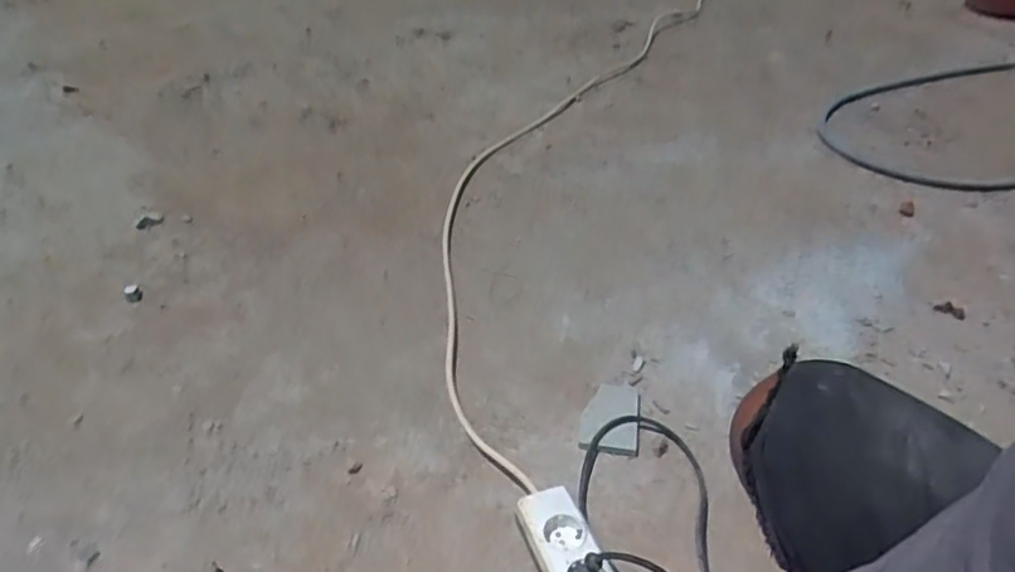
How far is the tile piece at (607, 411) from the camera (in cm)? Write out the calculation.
Opposite edges: (610, 383), (610, 453)
Real span ≈ 8.3 cm
Span in the image = 453 - 383 = 70 px
Focal length ≈ 720 px
Distance from the camera = focal length · real span / span in the image = 720 · 8.3 / 70 = 85.4 cm
